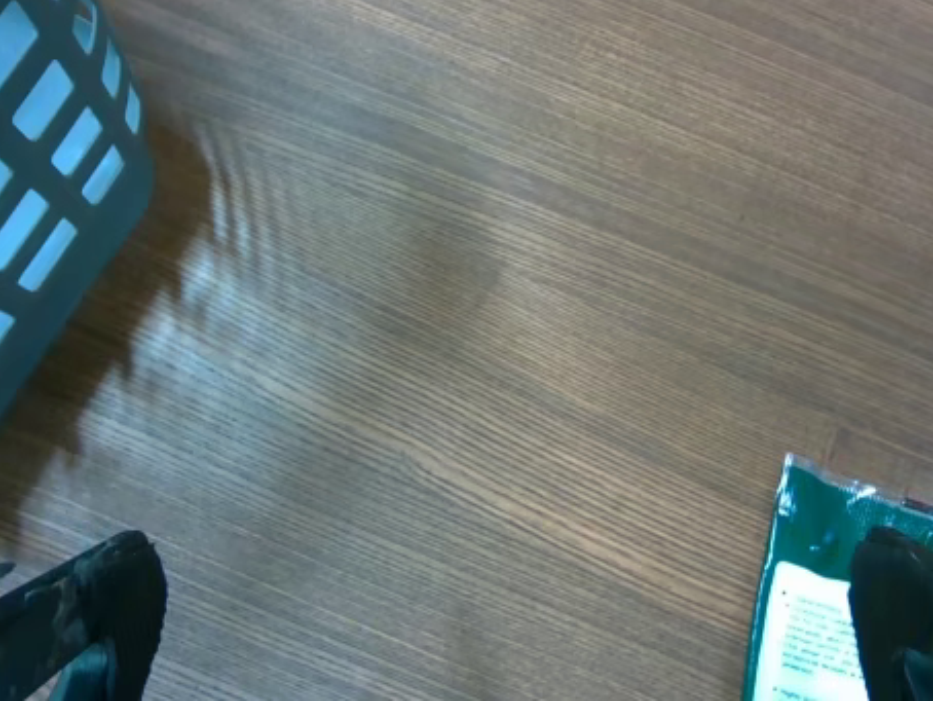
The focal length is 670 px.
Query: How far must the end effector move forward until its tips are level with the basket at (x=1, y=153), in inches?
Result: 4.6 inches
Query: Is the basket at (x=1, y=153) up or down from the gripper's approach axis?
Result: up
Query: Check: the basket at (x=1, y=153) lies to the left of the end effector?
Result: yep
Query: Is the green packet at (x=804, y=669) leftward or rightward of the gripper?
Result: right
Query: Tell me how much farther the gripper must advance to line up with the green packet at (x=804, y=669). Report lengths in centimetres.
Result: 10.2 centimetres
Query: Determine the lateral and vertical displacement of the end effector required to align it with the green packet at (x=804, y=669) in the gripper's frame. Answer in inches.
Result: right 4.5 inches; down 6.2 inches
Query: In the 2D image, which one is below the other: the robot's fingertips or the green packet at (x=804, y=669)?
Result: the green packet at (x=804, y=669)
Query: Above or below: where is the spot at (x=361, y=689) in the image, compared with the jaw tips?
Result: below
